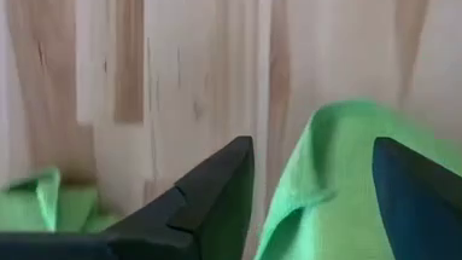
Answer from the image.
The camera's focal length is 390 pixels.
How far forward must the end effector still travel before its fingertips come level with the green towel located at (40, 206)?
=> 0.104 metres.
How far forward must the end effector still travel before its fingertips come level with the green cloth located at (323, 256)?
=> 0.037 metres.
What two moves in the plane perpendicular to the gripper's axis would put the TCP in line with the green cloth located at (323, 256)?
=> Right by 0.008 metres, then down by 0.070 metres.
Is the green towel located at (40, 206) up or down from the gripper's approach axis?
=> Down.
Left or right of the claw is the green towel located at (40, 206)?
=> Left.
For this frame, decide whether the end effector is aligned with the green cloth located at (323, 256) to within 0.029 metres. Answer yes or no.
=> No.
